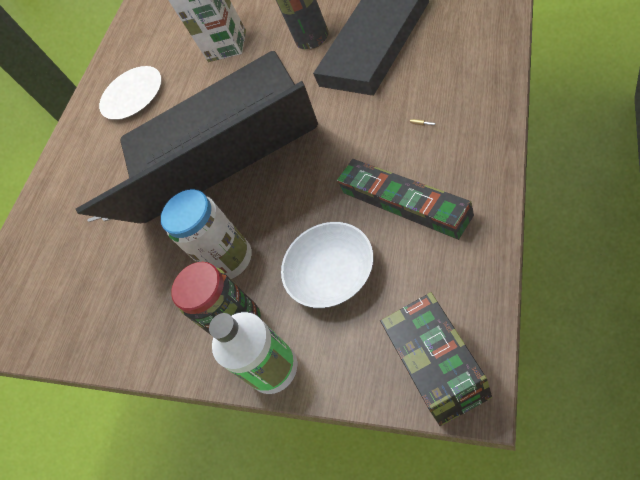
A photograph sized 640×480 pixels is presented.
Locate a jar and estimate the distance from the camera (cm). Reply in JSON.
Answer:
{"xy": [209, 294], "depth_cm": 68.3}

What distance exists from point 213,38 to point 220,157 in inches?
14.64

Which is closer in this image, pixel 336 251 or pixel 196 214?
pixel 196 214

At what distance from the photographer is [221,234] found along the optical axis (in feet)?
2.528

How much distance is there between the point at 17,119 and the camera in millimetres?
2621

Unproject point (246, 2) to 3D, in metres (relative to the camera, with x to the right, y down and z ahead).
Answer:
(-0.156, -0.506, 1.204)

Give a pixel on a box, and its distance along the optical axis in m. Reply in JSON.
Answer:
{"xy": [407, 198], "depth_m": 0.768}

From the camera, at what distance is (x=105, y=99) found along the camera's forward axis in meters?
1.170

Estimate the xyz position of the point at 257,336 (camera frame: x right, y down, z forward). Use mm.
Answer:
(-72, 111, 649)

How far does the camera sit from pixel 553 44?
1.796m

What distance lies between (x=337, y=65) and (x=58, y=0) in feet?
9.164

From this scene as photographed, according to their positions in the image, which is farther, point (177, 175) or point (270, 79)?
point (270, 79)

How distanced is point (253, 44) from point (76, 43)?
207.6 centimetres

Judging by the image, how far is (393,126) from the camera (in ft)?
2.924

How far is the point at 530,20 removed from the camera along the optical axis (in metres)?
0.910

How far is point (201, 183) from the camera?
91.3 cm

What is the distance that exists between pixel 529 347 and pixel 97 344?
973mm

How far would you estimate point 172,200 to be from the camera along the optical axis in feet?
2.517

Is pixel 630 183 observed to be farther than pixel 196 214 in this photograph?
Yes
